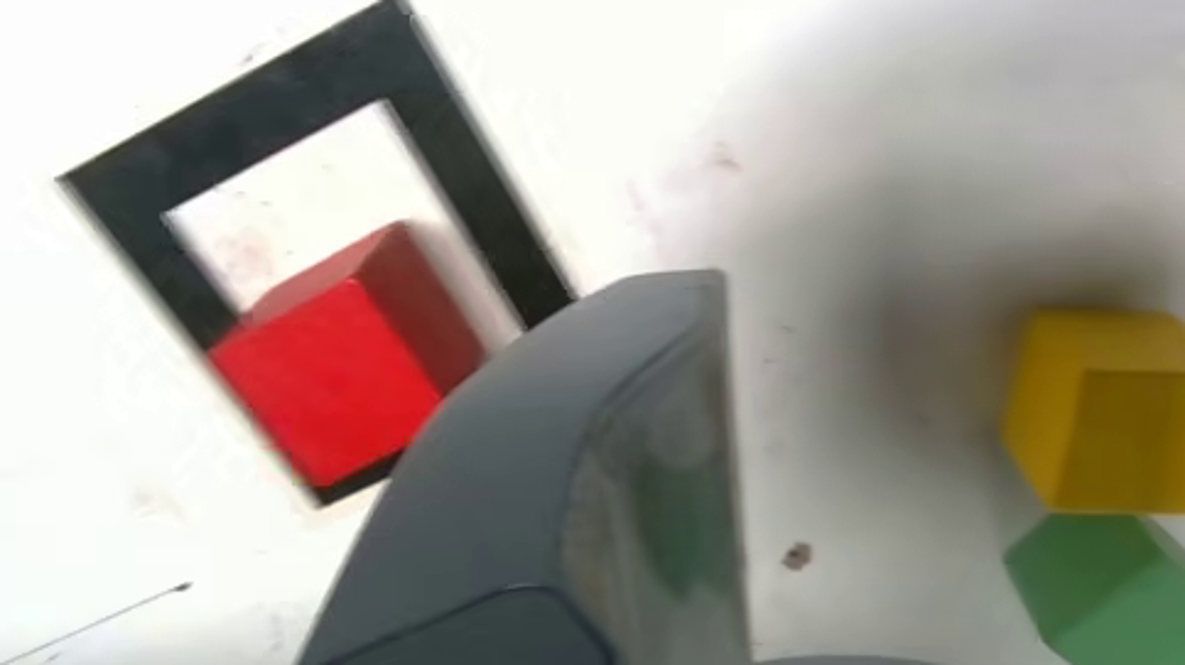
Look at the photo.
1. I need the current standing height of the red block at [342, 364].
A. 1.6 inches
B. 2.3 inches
A.
